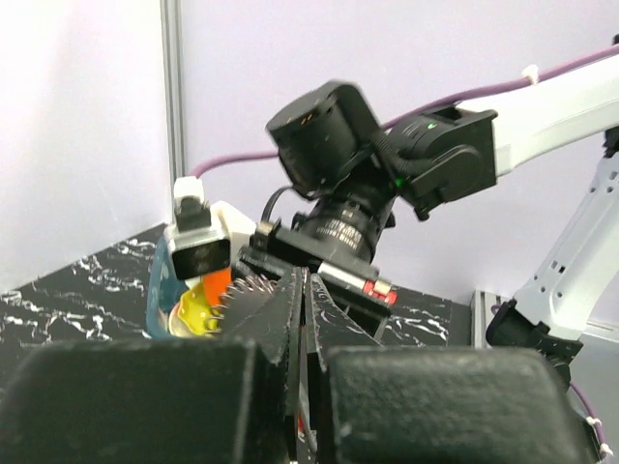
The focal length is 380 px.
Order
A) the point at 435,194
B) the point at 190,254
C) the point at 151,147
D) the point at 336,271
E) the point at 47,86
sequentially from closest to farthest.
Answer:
the point at 336,271 → the point at 190,254 → the point at 435,194 → the point at 47,86 → the point at 151,147

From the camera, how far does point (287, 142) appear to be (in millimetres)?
261

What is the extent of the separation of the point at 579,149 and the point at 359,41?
0.414m

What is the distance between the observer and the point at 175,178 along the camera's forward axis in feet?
3.035

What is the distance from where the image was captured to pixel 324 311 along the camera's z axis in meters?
0.100

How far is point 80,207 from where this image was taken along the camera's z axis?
72.3cm

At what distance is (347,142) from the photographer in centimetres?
26.3

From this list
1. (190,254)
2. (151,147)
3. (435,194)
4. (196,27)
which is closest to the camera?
(190,254)

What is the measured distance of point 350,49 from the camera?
2.240ft

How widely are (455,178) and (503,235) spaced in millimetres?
501

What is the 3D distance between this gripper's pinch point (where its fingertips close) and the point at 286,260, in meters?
0.093

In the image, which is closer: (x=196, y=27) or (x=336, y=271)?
(x=336, y=271)

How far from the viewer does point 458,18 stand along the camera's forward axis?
0.600 metres

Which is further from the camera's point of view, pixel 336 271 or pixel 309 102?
pixel 309 102

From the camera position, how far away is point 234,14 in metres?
0.745

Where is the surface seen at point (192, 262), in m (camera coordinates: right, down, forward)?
(-0.082, 0.019, 0.261)

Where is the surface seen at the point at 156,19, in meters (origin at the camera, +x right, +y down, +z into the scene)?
(-0.320, -0.446, 0.771)

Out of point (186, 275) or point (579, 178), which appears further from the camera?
point (579, 178)

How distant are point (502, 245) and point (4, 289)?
88.2 centimetres

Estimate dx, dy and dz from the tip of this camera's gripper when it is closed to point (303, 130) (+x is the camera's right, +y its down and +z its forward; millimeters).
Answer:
(-3, -90, 102)

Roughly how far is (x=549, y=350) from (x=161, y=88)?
85.9cm

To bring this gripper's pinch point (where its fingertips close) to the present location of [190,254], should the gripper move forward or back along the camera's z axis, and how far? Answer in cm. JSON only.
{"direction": "forward", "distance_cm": 10.6}

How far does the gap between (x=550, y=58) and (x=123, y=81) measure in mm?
758

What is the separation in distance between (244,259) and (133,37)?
715mm

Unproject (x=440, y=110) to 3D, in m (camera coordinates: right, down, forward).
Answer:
(0.108, -0.104, 0.314)

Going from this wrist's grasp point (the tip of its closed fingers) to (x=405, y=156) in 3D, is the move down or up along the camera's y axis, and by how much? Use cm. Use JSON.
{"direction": "up", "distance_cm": 8.1}

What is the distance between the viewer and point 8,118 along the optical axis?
0.569 metres
